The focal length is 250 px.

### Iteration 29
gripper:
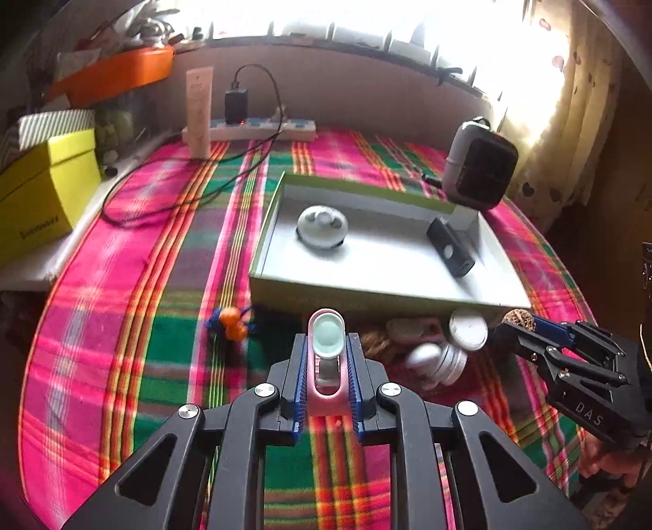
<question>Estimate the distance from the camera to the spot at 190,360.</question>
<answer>Close to 14.2 cm.</answer>
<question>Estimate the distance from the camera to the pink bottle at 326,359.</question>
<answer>Somewhere near 10.4 cm.</answer>
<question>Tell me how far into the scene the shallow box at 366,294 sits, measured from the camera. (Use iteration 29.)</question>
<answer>Somewhere near 15.7 cm.</answer>
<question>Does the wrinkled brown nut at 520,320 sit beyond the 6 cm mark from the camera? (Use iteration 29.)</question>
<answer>yes</answer>

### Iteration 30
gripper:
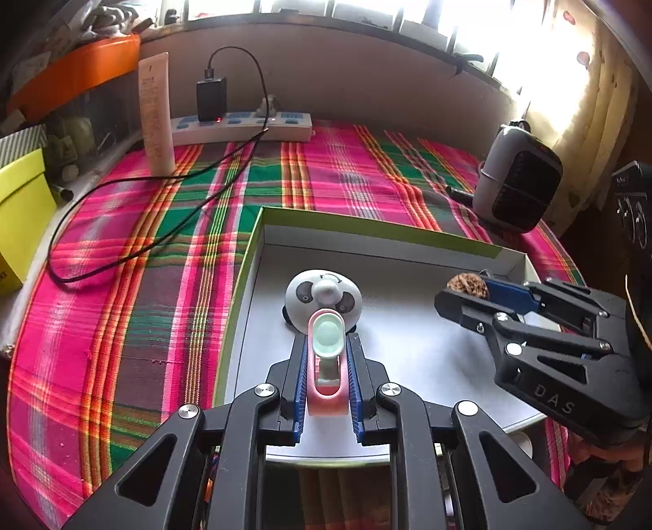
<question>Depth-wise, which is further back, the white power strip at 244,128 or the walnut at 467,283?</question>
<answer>The white power strip is further.</answer>
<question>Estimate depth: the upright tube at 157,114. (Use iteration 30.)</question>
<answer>Depth: 17.5 cm.</answer>
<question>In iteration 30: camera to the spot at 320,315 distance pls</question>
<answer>The depth is 11.7 cm.</answer>

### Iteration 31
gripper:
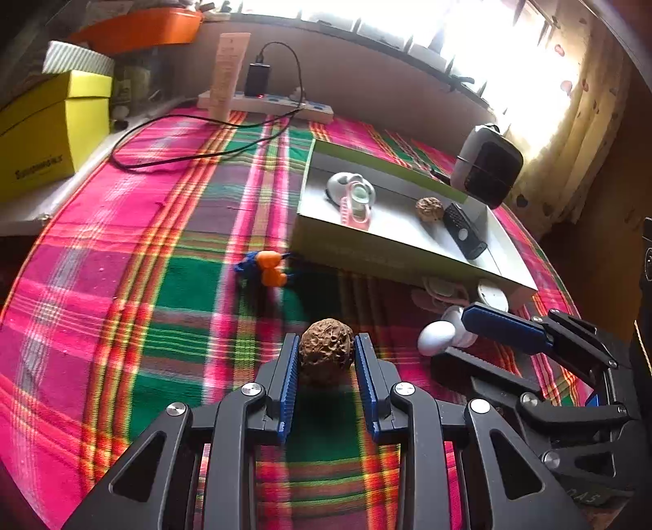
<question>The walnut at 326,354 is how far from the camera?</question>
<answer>10.4 cm, roughly.</answer>
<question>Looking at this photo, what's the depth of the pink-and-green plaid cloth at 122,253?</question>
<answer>Maybe 12.8 cm.</answer>
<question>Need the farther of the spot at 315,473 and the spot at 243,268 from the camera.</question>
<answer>The spot at 243,268, it's more distant.</answer>
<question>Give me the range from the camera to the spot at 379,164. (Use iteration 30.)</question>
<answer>I'd say 31.1 cm.</answer>
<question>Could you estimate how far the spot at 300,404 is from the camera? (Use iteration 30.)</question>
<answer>Around 7.4 cm.</answer>
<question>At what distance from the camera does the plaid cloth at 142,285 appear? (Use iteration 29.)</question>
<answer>Approximately 16.9 cm.</answer>
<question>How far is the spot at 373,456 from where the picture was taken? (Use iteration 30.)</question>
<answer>Approximately 10.5 cm.</answer>
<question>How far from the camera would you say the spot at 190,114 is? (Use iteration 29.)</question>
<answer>Roughly 26.3 cm.</answer>
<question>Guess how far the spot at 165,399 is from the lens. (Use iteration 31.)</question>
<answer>Estimated at 9.0 cm.</answer>
